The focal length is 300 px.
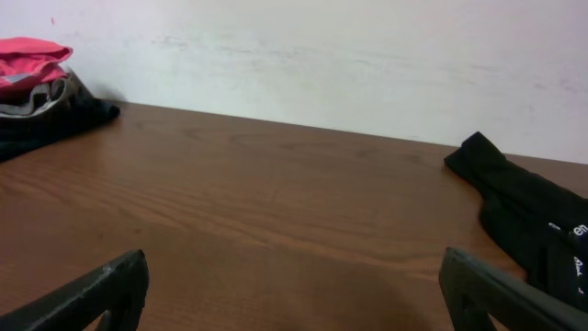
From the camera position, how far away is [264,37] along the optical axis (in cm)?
56.5

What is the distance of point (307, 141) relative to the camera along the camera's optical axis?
1.856 feet

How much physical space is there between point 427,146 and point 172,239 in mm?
479

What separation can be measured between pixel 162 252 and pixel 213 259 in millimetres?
56

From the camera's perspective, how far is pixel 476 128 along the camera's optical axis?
556mm

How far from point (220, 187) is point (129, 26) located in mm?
446

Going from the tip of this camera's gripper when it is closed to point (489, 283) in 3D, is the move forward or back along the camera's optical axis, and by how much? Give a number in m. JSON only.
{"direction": "back", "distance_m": 0.023}

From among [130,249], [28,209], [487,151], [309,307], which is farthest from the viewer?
[487,151]

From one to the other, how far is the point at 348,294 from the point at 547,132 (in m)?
0.510

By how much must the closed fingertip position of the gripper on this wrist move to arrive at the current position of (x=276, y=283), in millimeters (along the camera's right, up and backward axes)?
(-15, -81, -193)

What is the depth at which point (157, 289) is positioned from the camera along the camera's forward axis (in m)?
0.276

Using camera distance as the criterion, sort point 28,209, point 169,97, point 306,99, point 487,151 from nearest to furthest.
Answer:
point 28,209 → point 487,151 → point 306,99 → point 169,97

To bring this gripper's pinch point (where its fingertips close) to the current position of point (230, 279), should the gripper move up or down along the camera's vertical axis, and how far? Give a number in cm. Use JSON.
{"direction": "down", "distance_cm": 7.8}

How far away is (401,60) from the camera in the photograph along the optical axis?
1.736ft

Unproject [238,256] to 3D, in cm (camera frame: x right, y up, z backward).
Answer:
(-5.6, -9.7, -31.5)

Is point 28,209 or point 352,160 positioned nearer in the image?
point 28,209

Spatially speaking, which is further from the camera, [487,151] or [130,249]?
[487,151]

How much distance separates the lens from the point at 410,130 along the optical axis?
587mm

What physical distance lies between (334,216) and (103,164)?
36.2 centimetres

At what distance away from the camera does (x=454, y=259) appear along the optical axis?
0.286ft

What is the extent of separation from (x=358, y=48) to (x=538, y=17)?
0.894 ft

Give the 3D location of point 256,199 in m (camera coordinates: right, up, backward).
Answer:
(-0.046, -0.048, -0.401)

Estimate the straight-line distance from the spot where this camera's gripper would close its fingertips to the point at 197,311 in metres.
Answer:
0.207

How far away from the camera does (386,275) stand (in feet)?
0.998

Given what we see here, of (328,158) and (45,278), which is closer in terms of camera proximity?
(45,278)

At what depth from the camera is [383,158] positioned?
20.59 inches

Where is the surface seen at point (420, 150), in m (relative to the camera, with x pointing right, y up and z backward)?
(0.241, 0.026, -0.556)
